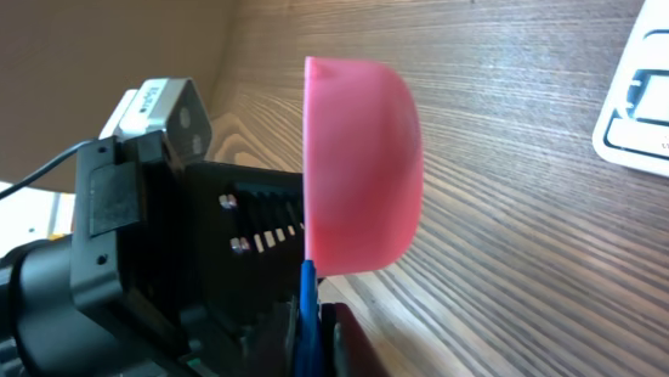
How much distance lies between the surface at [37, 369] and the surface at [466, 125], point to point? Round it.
0.27 m
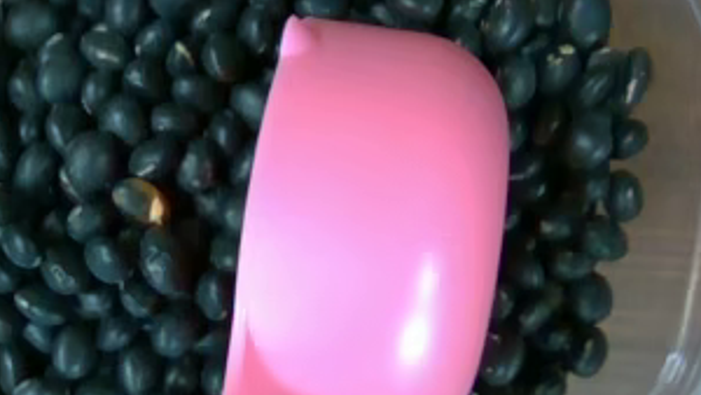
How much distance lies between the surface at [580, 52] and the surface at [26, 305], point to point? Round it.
0.11 m
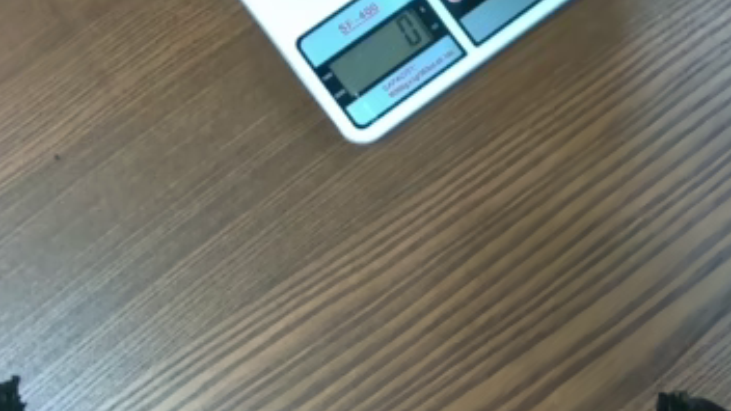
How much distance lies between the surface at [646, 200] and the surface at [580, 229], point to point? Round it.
0.04 m
